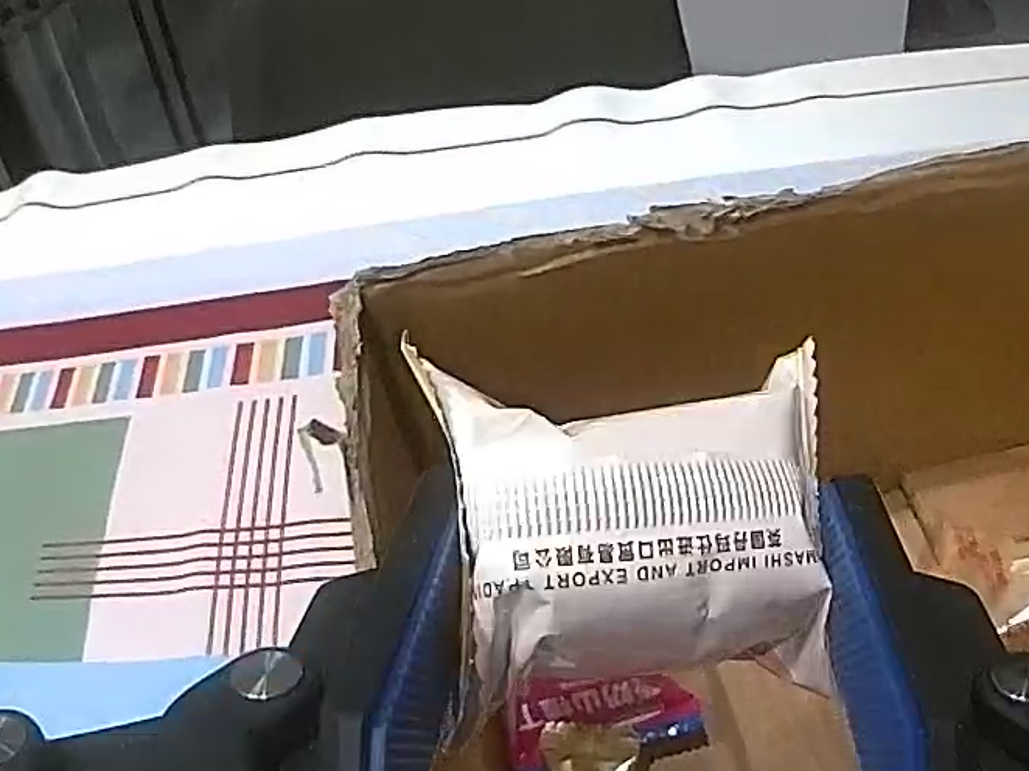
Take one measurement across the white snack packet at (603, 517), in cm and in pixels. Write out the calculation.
Physical size ≈ 4.0 cm
Opposite edges: (464, 527), (815, 504)
Apparent size = √((815 − 464)² + (527 − 504)²) = 352 px
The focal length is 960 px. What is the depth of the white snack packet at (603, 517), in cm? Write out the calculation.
Distance = focal length × physical size ÷ apparent size = 960 × 4.0 ÷ 352 = 10.9 cm
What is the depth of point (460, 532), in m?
0.103
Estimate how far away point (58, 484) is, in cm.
34.7
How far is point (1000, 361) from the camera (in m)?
0.293
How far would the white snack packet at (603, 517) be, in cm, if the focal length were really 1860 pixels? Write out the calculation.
Distance = focal length × physical size ÷ apparent size = 1860 × 4.0 ÷ 352 = 21.1 cm
